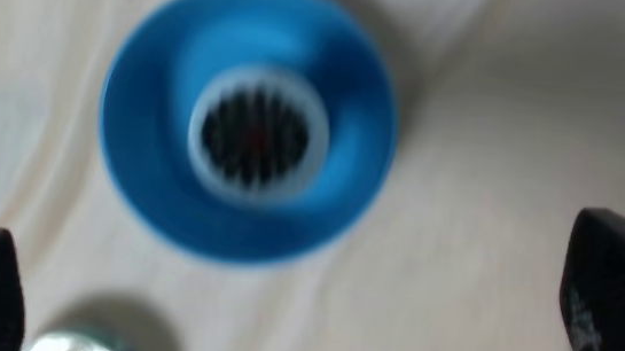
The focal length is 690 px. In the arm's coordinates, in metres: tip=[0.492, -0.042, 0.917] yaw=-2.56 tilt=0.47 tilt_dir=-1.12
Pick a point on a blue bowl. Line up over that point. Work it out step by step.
Blue bowl: pixel (220, 28)
Going straight down, the gripper lands at: (242, 196)
Error right in the picture ≈ -0.010 m
Error up in the picture ≈ 0.074 m
Picture right, in the arm's axes = (cos(yaw), sin(yaw)) = (cos(-2.56), sin(-2.56)) = (-0.836, -0.549)
Picture up, in the arm's axes = (-sin(yaw), cos(yaw)) = (0.549, -0.836)
Move = error right * picture right + error up * picture up = -0.010 * (-0.836, -0.549) + 0.074 * (0.549, -0.836) = (0.049, -0.056) m
Target = tip + move = (0.492, -0.042) + (0.049, -0.056) = (0.541, -0.098) m
Distance to move = sqrt(0.049^2 + (-0.056)^2) = 0.074 m
Lined up before moving (within 0.02 m)? 0.074 >= 0.02, so no
